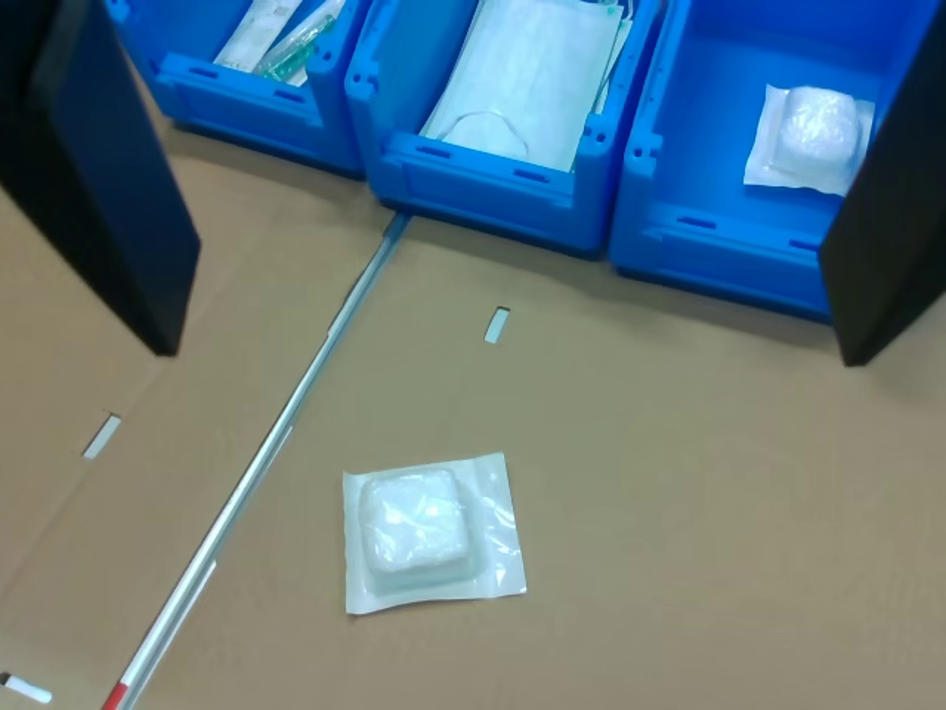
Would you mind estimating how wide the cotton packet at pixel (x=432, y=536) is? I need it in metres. 0.083 m.
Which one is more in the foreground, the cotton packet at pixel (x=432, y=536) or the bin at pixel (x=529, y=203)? The cotton packet.
